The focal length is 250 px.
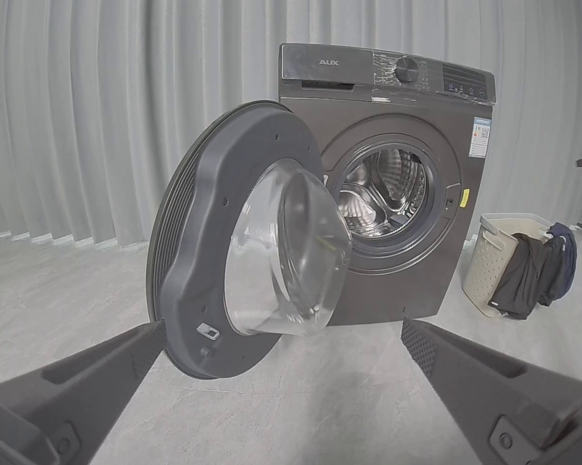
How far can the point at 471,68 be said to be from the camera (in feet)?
1.570

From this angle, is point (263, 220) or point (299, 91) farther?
point (299, 91)

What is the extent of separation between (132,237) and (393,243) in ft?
4.113

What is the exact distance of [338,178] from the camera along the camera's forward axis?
0.606 metres

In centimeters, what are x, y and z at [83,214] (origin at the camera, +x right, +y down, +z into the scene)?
(-115.7, -6.6, 113.1)

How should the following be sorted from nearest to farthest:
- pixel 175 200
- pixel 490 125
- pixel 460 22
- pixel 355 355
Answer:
pixel 175 200
pixel 490 125
pixel 355 355
pixel 460 22

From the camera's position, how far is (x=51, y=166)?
3.193 ft

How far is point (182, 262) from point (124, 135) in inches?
44.33

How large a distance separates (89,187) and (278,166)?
1242 mm

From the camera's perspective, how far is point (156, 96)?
91.1 cm

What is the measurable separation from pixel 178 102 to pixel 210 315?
3.222 feet

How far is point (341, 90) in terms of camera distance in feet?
1.639

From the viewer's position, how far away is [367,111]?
0.524 meters

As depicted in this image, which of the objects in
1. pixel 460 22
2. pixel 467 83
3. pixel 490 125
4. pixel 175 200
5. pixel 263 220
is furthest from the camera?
pixel 460 22

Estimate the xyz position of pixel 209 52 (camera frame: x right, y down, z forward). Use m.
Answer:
(-0.340, -0.744, 0.844)

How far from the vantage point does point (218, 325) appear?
0.298 m

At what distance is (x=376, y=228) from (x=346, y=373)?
472 millimetres

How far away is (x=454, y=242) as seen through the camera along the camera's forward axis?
0.703 meters

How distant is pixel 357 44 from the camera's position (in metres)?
0.853

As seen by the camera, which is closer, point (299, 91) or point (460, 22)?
point (299, 91)

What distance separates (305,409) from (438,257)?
581 millimetres

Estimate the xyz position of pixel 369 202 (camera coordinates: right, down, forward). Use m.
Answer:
(0.307, -0.111, 0.945)

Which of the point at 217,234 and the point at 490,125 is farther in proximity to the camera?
the point at 490,125
